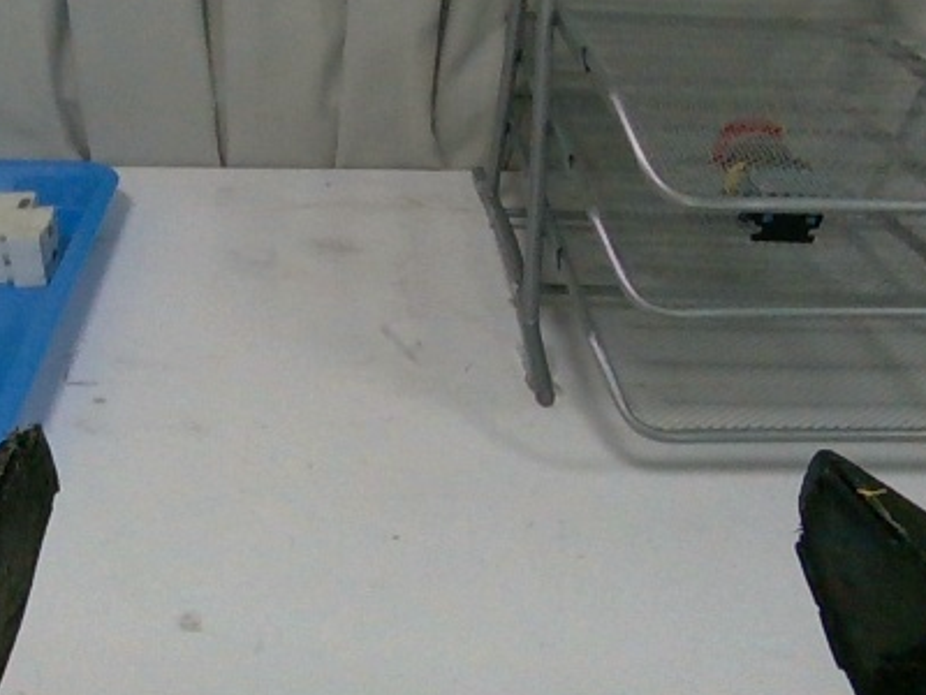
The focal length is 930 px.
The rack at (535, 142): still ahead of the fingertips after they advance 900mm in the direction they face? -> no
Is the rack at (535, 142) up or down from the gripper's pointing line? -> Move the gripper down.
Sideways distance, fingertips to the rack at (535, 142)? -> Roughly 10.7cm right for the rack at (535, 142).
